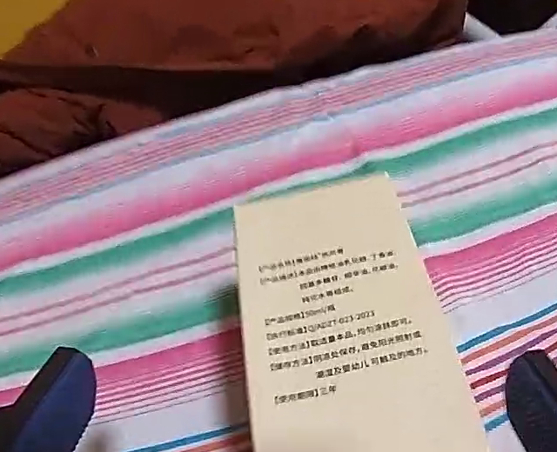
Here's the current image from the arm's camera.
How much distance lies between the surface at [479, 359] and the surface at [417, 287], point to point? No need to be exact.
Estimated: 55 mm.
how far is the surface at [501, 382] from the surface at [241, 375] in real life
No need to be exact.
Straight line: 88 mm.
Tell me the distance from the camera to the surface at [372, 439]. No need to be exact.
About 106 mm.
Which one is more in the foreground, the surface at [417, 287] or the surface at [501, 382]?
The surface at [417, 287] is closer to the camera.
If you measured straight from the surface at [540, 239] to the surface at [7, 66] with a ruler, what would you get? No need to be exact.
My estimate is 406 mm.
